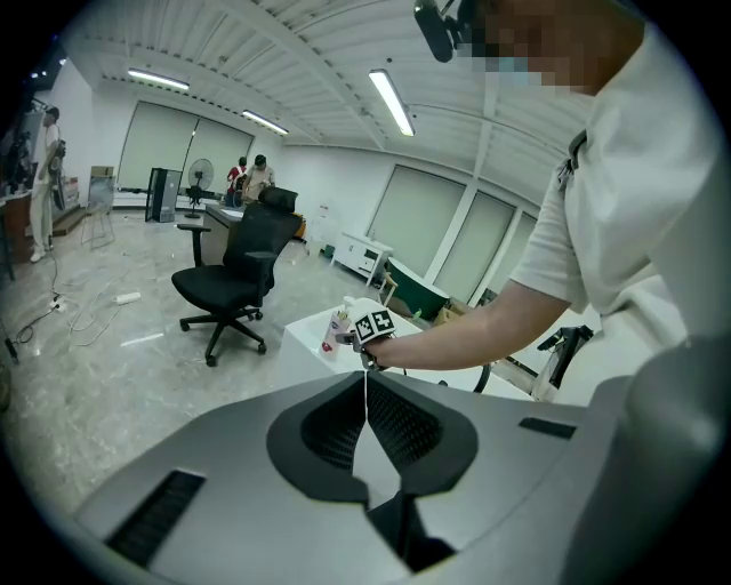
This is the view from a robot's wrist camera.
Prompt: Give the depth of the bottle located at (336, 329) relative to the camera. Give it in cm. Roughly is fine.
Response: 55 cm

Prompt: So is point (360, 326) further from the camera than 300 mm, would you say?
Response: yes

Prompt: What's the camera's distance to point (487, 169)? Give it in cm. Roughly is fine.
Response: 225 cm

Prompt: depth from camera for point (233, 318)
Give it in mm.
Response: 1065 mm

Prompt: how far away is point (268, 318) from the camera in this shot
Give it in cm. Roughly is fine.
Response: 144 cm

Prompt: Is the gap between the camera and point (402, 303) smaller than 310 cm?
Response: yes

